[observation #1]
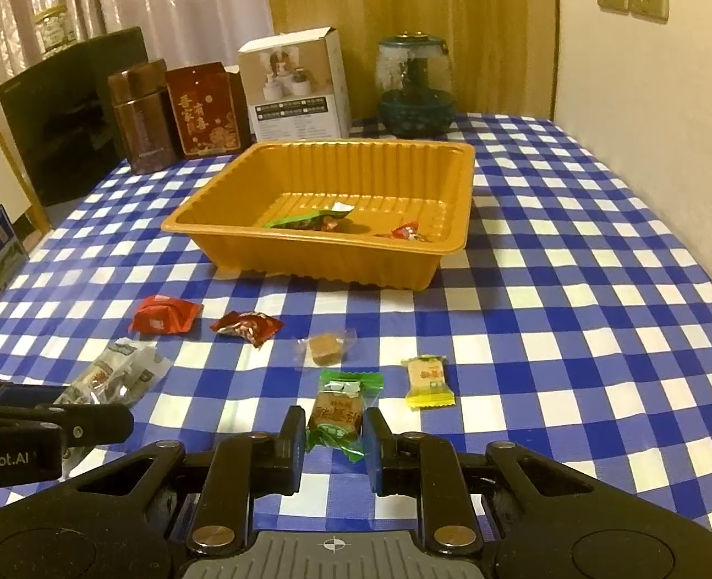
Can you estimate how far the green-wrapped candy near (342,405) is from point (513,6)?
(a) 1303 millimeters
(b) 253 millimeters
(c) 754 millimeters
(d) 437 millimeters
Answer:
c
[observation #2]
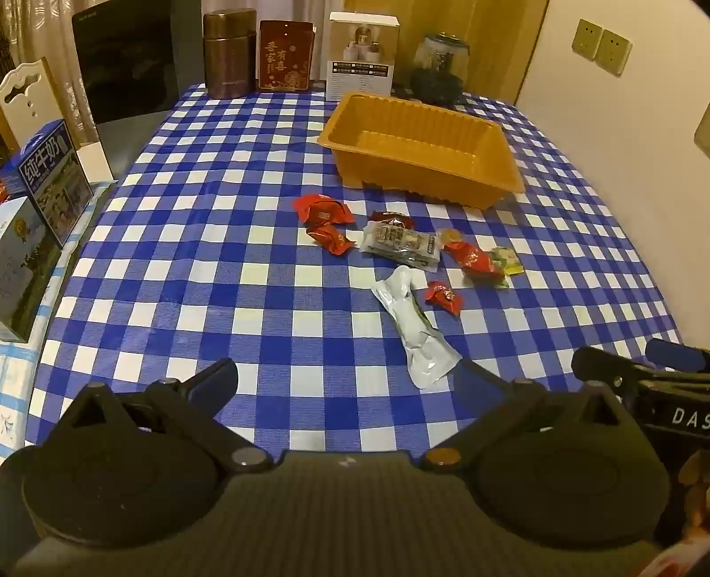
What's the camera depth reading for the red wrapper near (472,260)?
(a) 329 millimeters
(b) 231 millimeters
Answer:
a
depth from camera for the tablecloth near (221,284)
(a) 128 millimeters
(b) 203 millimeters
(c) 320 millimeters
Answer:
c
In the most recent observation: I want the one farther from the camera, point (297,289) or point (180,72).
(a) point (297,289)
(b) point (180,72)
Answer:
b
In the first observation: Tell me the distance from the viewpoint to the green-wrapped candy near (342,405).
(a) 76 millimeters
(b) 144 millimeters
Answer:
b
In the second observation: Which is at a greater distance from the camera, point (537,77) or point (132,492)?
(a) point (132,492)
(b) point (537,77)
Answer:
b
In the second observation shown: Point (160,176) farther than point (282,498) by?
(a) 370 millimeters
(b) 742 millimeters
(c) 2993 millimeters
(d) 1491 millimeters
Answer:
a
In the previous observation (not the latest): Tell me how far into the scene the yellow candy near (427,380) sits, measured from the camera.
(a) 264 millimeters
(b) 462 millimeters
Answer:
a
